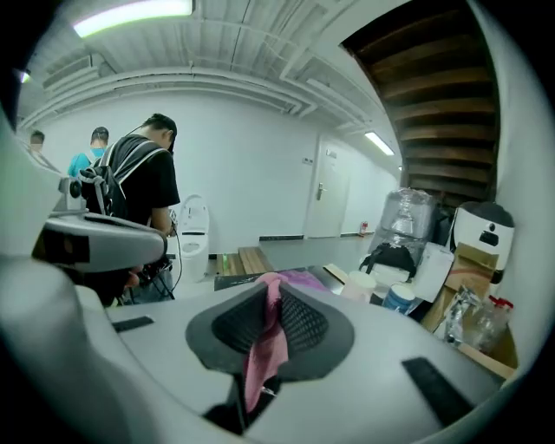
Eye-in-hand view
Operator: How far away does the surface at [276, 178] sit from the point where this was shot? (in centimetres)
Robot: 205.2 centimetres.
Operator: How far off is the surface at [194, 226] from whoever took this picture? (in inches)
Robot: 63.2 inches.
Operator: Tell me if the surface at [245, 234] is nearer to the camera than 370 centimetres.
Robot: Yes.
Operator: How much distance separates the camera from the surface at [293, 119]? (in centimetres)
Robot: 191.5 centimetres.
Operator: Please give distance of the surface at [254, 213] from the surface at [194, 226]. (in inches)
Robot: 35.4 inches.
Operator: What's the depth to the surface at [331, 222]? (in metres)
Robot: 2.756 metres.
